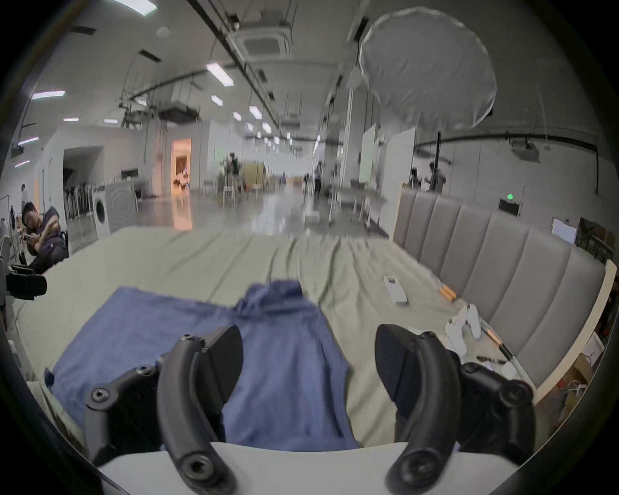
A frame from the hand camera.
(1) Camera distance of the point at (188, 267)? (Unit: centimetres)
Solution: ~58 centimeters
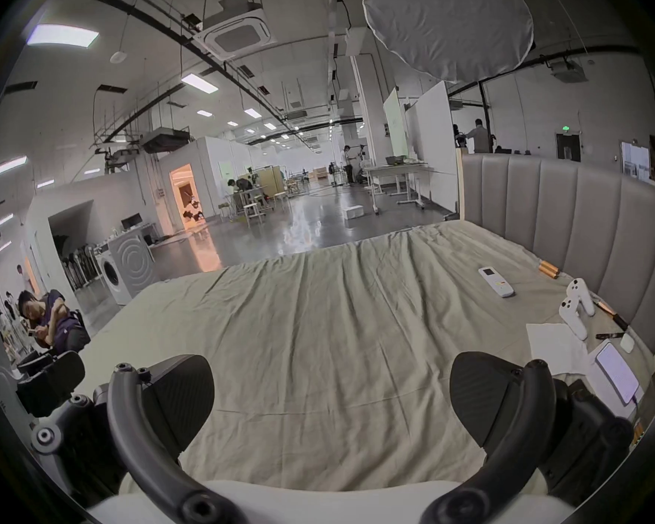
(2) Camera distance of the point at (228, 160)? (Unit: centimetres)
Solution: ~670 centimeters
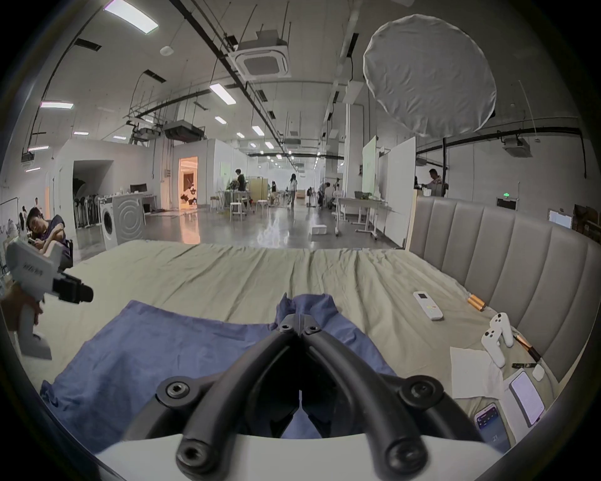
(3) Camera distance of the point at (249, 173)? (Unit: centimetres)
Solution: ~702 centimeters
